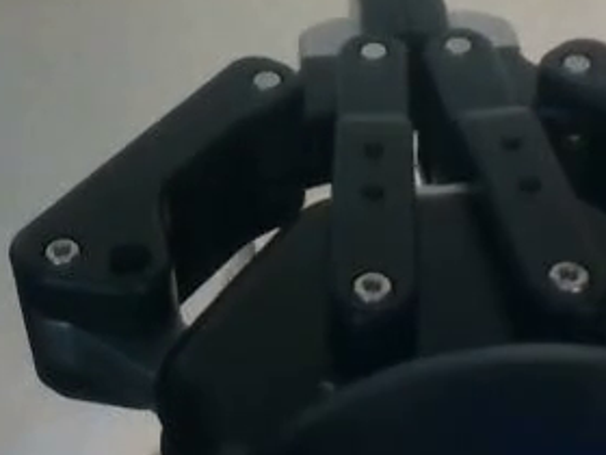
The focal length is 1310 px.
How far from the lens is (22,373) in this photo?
0.65 metres

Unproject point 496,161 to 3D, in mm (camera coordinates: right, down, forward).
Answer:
(22, -8, 151)

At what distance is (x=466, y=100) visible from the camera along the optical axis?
0.17 m

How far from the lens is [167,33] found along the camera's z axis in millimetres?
512

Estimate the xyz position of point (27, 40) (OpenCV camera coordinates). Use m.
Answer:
(-0.108, -0.073, 0.509)

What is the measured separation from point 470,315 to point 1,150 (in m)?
0.44

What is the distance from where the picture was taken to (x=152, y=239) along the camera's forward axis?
0.16 metres

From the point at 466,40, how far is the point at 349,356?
0.213 feet

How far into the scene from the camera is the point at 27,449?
2.249 feet

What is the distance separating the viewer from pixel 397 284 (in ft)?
0.45

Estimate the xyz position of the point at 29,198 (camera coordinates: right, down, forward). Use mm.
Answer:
(-120, -13, 570)

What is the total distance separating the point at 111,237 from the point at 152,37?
0.36m

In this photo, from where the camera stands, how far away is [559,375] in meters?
0.12

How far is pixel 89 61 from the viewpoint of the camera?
520 mm

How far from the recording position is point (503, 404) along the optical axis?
11.7 centimetres

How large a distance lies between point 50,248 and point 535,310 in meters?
0.06
